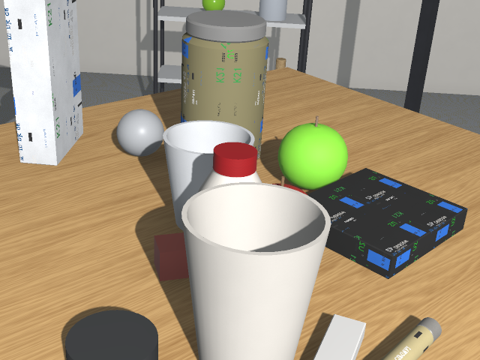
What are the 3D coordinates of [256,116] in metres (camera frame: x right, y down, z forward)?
(0.016, -0.063, 0.647)

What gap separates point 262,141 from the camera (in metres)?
0.74

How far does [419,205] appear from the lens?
1.866 feet

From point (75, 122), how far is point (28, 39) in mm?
123

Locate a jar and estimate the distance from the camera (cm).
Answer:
(225,70), 60.9 cm

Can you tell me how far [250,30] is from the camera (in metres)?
0.60

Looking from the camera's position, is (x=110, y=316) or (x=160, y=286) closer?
(x=110, y=316)

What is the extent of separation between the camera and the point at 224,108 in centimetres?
62.5

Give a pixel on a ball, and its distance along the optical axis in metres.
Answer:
(140, 133), 0.653 metres

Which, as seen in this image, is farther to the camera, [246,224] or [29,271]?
[29,271]

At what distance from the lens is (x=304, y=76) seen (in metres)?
0.98

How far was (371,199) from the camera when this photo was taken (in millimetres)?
574

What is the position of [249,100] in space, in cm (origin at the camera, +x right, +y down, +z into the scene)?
(0.9, -7.7, 63.1)

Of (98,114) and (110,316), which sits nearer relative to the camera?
(110,316)

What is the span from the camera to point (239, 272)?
336 millimetres

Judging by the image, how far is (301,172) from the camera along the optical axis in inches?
23.76

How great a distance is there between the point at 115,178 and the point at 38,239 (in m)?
0.12

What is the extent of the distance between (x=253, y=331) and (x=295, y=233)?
71 millimetres

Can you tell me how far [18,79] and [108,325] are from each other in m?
0.31
